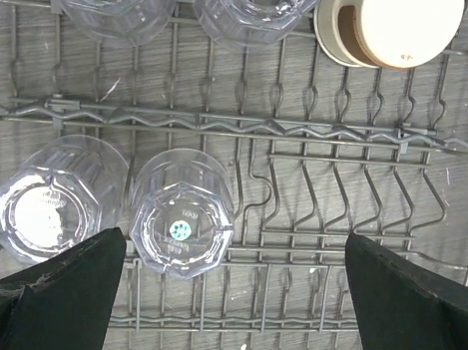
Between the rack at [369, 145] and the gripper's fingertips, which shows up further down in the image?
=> The gripper's fingertips are further down in the image.
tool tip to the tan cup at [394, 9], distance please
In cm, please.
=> Something like 17.5 cm.
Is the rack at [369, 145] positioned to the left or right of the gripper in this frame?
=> From what I can see, right.
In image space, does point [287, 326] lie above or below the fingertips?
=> In the photo, point [287, 326] is below the fingertips.
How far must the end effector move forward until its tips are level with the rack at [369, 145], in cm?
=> About 16.8 cm.
